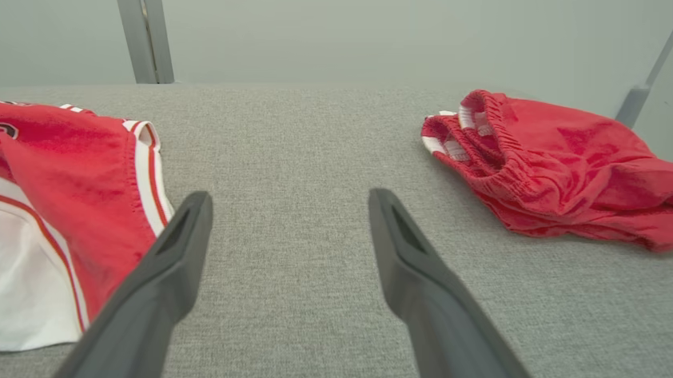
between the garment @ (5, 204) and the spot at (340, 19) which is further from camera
the spot at (340, 19)
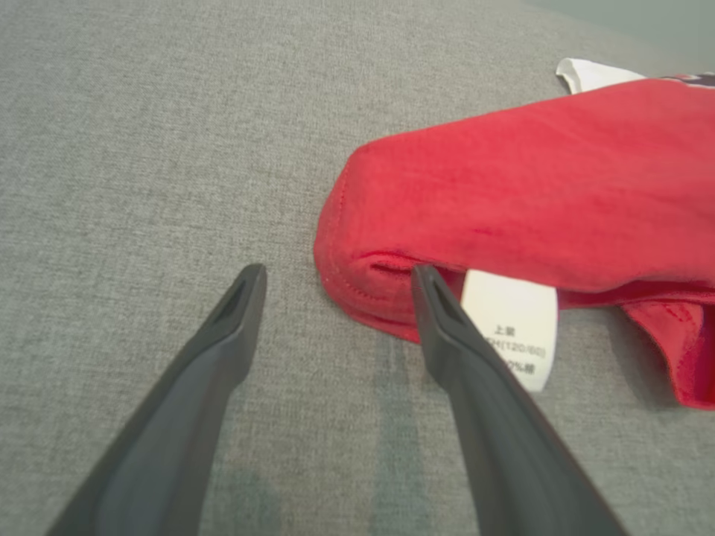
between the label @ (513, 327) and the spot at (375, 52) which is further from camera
the spot at (375, 52)
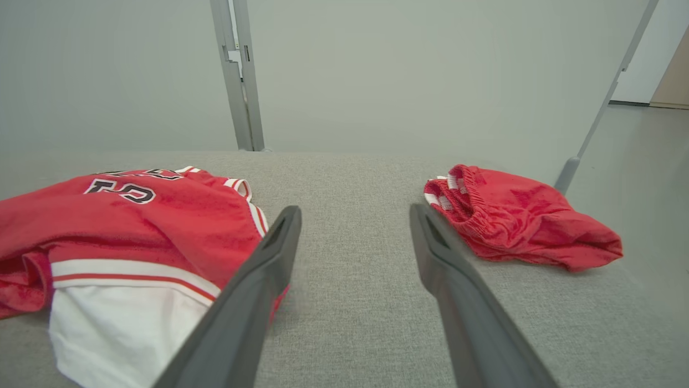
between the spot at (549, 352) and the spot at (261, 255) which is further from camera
the spot at (549, 352)
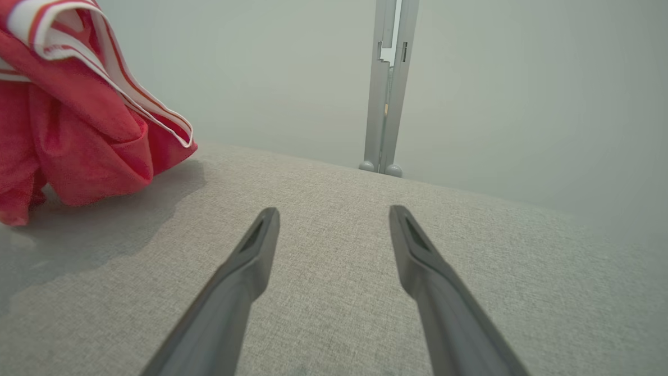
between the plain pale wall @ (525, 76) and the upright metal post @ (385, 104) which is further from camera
the upright metal post
